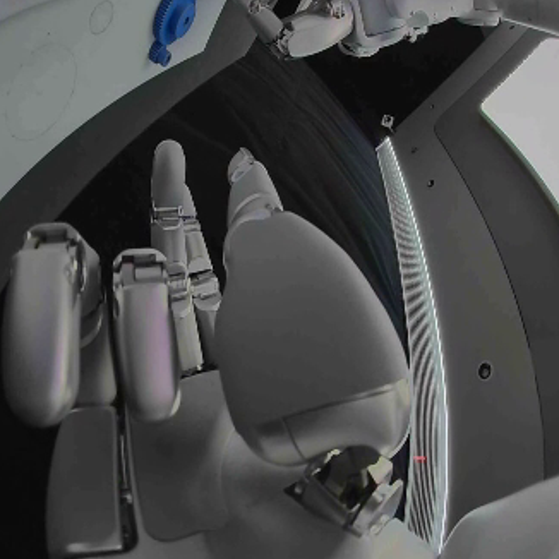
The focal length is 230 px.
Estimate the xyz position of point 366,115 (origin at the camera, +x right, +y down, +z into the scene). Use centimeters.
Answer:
(103.9, -143.6, 228.4)

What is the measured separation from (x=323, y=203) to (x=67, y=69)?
115.1cm

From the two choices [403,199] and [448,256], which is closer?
[448,256]

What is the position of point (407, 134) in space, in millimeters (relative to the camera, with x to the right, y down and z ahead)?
(1456, -1197, 2158)

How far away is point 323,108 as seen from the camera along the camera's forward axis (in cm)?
169.0

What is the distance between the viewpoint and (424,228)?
1739mm

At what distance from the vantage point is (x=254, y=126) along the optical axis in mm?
932

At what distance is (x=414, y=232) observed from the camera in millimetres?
1825

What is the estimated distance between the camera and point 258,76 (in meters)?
1.101

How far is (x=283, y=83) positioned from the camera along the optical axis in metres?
1.312

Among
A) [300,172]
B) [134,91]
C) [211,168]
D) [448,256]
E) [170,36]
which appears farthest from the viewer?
[448,256]

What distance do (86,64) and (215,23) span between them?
0.794 feet

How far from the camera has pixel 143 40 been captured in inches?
5.81

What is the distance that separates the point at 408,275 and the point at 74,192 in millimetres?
2018

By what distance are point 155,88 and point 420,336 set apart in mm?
1806

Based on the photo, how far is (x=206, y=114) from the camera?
2.452 ft

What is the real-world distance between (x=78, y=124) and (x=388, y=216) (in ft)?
7.493

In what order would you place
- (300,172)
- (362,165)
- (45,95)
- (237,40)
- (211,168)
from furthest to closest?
(362,165) → (300,172) → (211,168) → (237,40) → (45,95)

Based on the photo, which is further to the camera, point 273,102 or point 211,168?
point 273,102

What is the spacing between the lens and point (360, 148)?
2.111m

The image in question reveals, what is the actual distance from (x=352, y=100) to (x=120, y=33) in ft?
8.699

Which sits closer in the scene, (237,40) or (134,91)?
(134,91)

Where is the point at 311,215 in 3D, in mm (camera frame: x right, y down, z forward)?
(147, -232, 1040)
